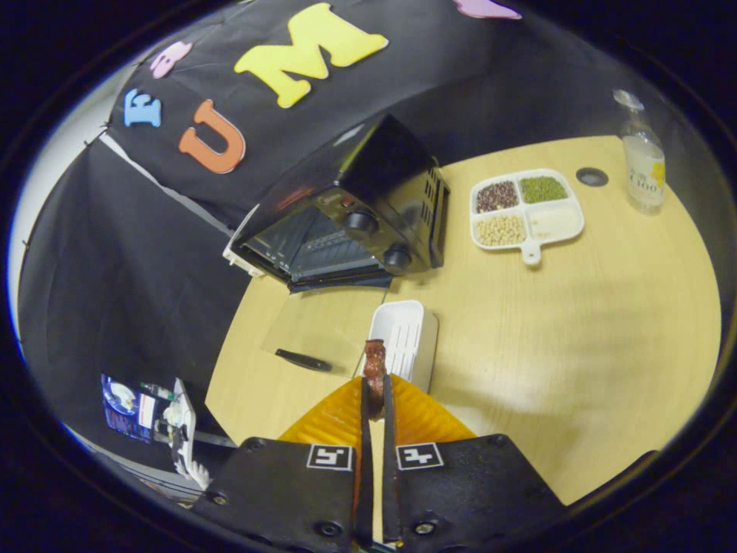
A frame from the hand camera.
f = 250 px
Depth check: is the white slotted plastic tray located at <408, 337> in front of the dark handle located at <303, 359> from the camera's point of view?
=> Yes
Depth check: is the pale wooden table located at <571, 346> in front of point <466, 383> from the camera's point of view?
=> Yes
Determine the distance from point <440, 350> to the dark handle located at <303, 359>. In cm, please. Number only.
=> 20.3
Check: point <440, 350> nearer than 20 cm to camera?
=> No
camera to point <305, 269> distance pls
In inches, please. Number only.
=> 20.0
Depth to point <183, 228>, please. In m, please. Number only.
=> 0.908
